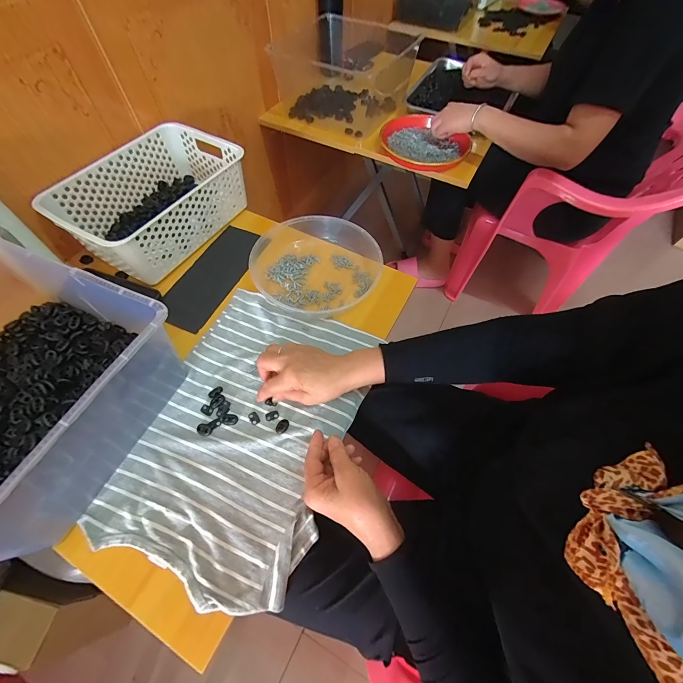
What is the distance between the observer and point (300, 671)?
2.410 ft

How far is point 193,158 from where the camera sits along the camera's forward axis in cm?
69.0

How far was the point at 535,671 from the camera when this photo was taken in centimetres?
20.9

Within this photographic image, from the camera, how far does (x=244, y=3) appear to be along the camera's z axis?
0.712 meters

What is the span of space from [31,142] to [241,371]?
1.589ft

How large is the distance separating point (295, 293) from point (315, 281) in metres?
0.046

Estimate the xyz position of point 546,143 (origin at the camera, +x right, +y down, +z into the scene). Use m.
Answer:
(0.435, -0.421, 0.675)

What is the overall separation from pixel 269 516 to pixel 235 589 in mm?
76

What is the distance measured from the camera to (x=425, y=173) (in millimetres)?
766

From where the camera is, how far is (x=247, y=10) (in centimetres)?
72.5

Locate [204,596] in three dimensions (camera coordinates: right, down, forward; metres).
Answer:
(-0.148, 0.275, 0.342)

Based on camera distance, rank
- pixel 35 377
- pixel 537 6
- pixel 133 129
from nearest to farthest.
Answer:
pixel 35 377 < pixel 133 129 < pixel 537 6

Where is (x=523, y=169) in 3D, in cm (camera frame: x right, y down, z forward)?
(43.8, -41.3, 76.4)

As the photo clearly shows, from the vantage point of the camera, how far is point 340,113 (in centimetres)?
89.4

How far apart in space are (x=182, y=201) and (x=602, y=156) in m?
0.970

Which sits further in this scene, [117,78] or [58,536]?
[117,78]

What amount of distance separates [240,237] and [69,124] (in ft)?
1.014

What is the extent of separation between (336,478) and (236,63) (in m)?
0.965

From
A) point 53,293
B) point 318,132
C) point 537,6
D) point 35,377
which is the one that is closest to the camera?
point 35,377

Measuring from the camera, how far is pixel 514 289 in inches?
49.33

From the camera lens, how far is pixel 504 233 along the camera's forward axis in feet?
3.128

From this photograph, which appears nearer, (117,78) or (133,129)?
(117,78)
